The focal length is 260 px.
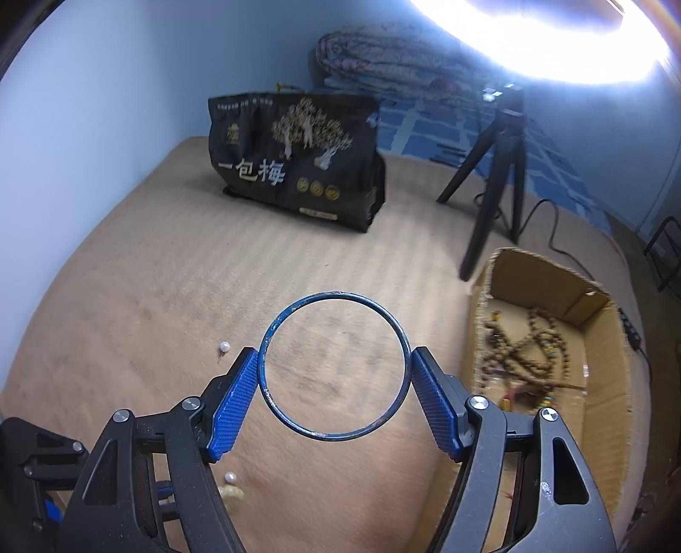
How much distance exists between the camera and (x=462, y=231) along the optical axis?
0.955 ft

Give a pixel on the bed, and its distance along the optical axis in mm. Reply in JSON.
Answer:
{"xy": [128, 298], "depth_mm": 241}

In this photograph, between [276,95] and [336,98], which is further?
[276,95]

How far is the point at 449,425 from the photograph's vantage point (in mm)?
66

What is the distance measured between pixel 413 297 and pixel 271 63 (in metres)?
0.842

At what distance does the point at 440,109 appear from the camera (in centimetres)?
66.1

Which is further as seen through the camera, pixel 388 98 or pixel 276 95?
pixel 388 98

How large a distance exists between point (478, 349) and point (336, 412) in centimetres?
10.9

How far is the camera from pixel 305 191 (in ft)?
0.906

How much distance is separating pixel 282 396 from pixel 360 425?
0.062 meters

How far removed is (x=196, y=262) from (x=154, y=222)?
14.4 centimetres

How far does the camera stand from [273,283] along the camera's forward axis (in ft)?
0.816

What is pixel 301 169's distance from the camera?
26.6cm

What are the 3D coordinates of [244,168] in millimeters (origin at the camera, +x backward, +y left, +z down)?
(-295, 114, -145)

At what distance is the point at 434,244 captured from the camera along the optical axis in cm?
27.7

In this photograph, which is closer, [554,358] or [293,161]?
[554,358]

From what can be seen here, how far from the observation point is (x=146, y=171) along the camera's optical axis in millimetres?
417

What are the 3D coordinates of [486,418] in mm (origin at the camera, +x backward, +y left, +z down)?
(-62, -46, 41)
